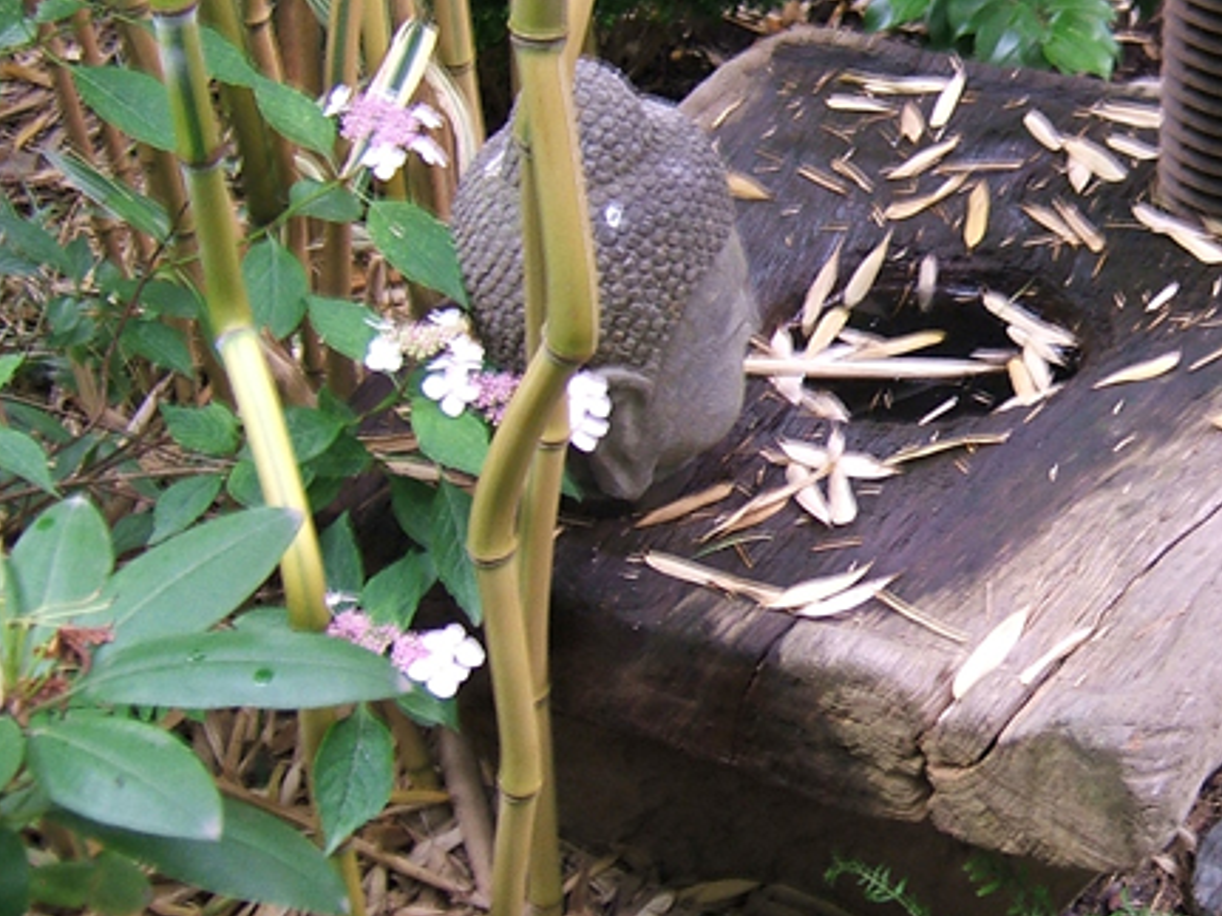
I want to know how far point (928, 682) is from the camera. In m, please. Number only. 1.49
Next, the distance between point (939, 146) and the stone sculpture at (639, 276). In m, please. Number only. 0.48
What's the depth of the stone sculpture at (639, 276) in this frame? In m, please. Number only. 1.52
Which one's nearer, point (939, 146) or point (951, 682)? point (951, 682)
What distance is point (1220, 154) from the camera at? In m, please. Number only. 1.83
Based on this photo, what's the distance between point (1220, 154) and point (951, 682)? In m, please. Number only. 0.48
